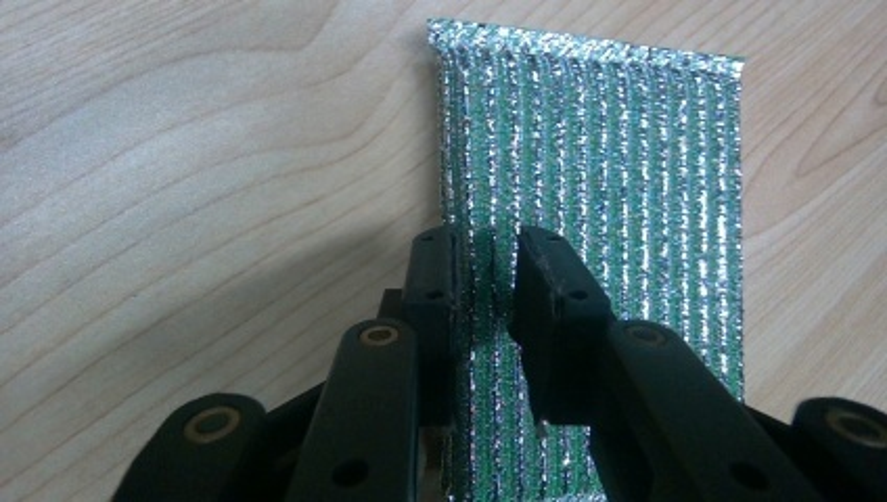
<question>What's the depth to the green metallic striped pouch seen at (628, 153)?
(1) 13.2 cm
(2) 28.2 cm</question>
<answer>1</answer>
